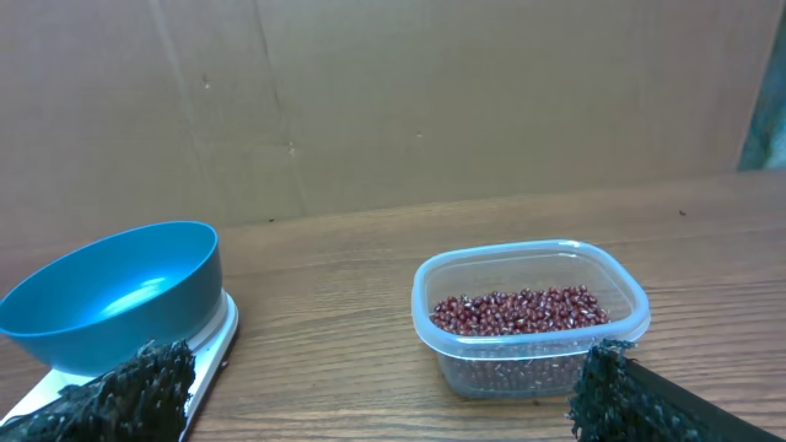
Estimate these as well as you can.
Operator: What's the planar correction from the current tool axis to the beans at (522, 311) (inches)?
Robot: 4.1 inches to the right / 4.9 inches down
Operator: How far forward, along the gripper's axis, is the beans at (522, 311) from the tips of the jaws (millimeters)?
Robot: 185 millimeters
